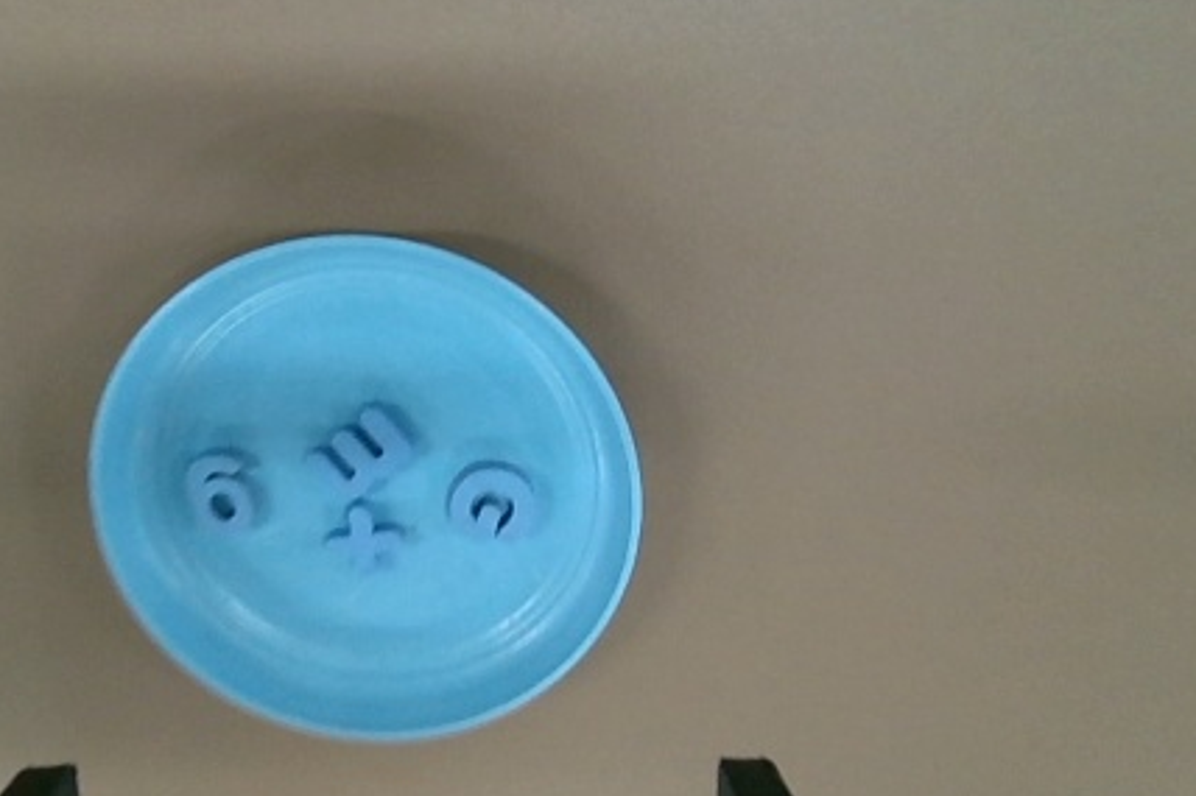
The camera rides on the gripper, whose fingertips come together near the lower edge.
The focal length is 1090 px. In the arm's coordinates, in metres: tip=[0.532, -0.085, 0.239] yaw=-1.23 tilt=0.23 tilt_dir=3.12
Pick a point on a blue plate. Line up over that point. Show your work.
Blue plate: at (384, 311)
Going straight down, the gripper lands at: (485, 343)
Offset right in the image: about -0.035 m
Offset up in the image: about 0.011 m
Image right, in the arm's axes = (cos(yaw), sin(yaw)) = (cos(-1.23), sin(-1.23)) = (0.334, -0.942)
Image up, in the arm's axes = (-sin(yaw), cos(yaw)) = (0.942, 0.334)
Move = offset right * image right + offset up * image up = -0.035 * (0.334, -0.942) + 0.011 * (0.942, 0.334) = (-0.001, 0.037) m
Target = tip + move = (0.532, -0.085) + (-0.001, 0.037) = (0.531, -0.048) m
Distance to move = sqrt((-0.001)^2 + 0.037^2) = 0.037 m
Lined up before moving (within 0.02 m)? 0.037 >= 0.02, so no
